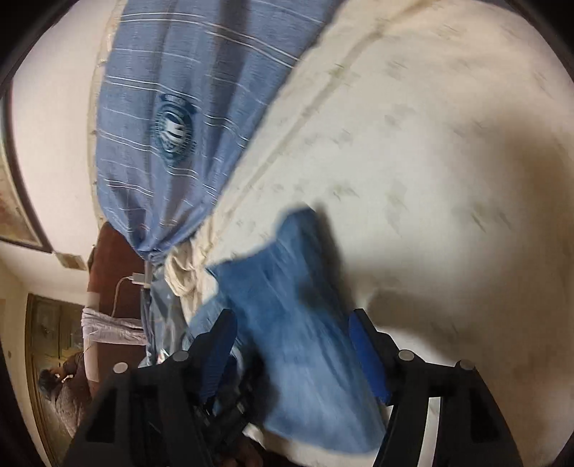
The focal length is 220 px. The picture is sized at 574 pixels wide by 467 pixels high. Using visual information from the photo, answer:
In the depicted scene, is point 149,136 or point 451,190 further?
point 149,136

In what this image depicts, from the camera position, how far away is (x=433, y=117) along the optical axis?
89 millimetres

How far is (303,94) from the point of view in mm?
204

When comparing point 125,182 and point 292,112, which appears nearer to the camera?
point 292,112

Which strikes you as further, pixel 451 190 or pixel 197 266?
pixel 197 266

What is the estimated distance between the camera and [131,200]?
1.680 feet

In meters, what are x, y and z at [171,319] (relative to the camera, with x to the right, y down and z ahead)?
(-0.314, 0.176, 0.503)

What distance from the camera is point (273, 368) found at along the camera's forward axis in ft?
0.61

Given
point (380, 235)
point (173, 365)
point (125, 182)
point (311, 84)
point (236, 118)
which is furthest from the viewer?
point (125, 182)

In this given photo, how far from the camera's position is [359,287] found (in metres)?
0.13

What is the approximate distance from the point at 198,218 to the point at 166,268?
6.77 inches

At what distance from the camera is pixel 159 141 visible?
367 mm

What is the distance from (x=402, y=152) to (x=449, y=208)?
45 mm

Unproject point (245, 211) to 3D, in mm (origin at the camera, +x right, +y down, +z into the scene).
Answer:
(-66, -59, 313)

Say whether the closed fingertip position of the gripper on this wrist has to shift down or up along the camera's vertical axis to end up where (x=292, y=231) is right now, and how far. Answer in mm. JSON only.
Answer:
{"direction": "up", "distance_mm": 51}

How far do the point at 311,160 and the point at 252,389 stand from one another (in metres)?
0.23

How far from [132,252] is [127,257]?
3.7 cm

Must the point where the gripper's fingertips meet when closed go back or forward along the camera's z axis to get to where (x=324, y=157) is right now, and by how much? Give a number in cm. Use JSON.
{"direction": "forward", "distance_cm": 4.1}

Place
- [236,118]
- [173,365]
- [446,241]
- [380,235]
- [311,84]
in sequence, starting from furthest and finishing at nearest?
[236,118] > [311,84] > [380,235] > [446,241] > [173,365]

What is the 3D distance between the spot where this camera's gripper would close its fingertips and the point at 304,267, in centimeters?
3.1

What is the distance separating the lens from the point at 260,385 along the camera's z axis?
7.85 inches

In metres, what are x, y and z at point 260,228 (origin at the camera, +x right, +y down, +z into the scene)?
(-0.035, -0.028, 0.259)

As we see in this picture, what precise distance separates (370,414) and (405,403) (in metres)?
0.07

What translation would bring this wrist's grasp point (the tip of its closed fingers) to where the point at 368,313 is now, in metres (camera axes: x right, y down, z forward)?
(0.047, 0.001, -0.004)

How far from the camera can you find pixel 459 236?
3.21 inches

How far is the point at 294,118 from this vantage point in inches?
8.59

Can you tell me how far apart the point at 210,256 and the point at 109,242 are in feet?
2.78
